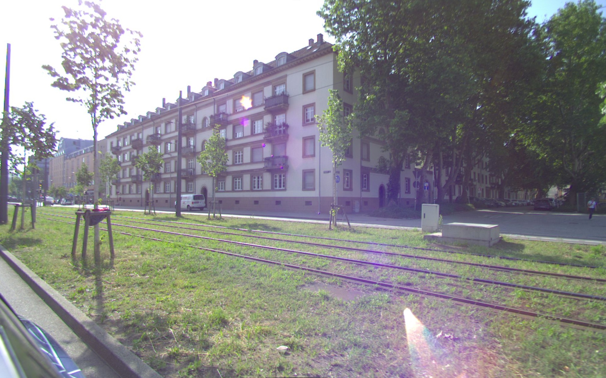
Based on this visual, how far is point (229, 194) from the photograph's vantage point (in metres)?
39.2

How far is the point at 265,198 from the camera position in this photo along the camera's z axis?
34.9m

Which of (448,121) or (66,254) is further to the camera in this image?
(448,121)

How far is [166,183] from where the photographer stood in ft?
167

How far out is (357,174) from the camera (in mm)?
31933

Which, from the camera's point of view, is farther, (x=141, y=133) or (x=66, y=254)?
(x=141, y=133)

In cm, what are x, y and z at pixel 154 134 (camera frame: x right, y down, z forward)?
(-2482, -889, 5441)

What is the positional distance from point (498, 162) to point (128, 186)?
7038cm

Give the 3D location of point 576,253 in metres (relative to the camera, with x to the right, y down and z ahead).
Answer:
(7.31, 1.68, 8.27)

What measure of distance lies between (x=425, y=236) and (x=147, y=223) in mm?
16975

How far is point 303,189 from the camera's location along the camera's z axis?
102ft

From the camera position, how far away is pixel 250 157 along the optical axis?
36809mm

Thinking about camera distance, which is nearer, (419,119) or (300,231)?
(300,231)

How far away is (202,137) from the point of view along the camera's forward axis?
43910 mm

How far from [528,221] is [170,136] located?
4763 cm

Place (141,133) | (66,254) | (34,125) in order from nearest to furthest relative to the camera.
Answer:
(66,254)
(34,125)
(141,133)

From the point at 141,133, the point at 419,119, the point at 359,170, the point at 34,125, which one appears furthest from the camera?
the point at 141,133

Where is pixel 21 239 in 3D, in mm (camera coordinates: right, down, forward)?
(-9173, 1671, 10427)

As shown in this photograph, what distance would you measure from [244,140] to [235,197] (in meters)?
6.74

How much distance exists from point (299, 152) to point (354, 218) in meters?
10.1

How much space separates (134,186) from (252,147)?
34522 mm

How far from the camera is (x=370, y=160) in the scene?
111 feet

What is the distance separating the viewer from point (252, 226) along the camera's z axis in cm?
1675
